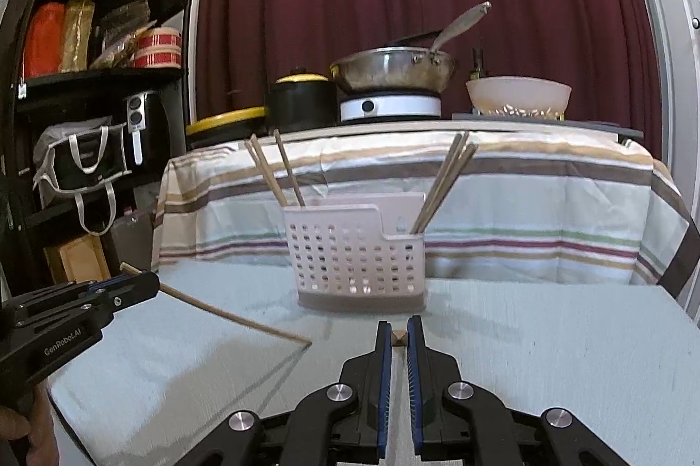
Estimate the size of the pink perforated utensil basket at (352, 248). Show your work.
Physical span ≈ 16.1 cm
Opposite edges: (353, 194), (357, 310)
Span in pixels = √((357 − 353)² + (310 − 194)²) = 116 px
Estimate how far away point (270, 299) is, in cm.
45.9
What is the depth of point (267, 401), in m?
0.267
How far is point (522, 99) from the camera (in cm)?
52.6
